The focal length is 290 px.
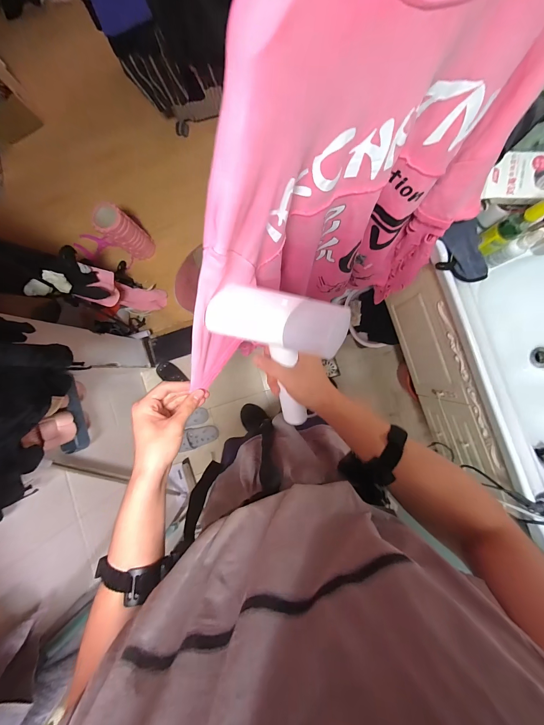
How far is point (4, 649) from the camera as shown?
598 millimetres

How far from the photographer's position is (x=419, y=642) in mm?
190

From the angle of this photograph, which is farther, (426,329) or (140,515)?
(426,329)

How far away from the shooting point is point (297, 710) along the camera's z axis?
7.04 inches

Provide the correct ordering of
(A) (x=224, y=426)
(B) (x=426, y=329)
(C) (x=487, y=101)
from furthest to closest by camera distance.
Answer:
(A) (x=224, y=426) → (B) (x=426, y=329) → (C) (x=487, y=101)

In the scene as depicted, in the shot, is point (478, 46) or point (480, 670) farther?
point (478, 46)

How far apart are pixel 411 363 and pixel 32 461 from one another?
1227 millimetres

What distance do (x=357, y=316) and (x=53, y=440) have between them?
3.911 feet

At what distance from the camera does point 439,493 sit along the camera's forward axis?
34.6 cm

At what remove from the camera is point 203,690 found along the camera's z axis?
200 mm

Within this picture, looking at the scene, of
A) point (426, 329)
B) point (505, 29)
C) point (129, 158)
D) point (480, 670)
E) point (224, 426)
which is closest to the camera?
point (480, 670)

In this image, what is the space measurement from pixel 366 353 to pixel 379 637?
1.382 m

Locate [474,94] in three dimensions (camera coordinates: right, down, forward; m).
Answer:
(0.238, -0.316, 0.329)

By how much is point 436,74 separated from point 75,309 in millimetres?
1495

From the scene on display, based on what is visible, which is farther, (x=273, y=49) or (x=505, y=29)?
(x=505, y=29)

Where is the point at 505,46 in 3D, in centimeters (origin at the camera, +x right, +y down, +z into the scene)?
(24.3, -32.8, 28.9)

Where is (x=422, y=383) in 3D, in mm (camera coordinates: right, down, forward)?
(573, 78, 1095)

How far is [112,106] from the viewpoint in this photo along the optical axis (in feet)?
5.959

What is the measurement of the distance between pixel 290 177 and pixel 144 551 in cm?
46.8

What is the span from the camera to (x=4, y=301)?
4.739ft

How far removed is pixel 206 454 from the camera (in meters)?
1.520

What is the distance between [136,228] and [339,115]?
1420 mm

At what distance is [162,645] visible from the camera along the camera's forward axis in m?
0.242
